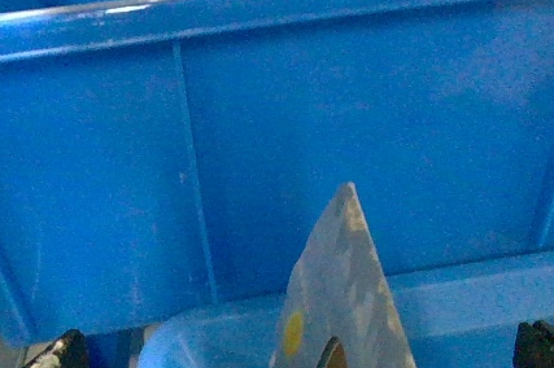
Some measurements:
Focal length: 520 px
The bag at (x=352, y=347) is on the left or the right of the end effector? Right
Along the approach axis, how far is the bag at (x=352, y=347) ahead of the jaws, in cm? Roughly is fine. 1 centimetre
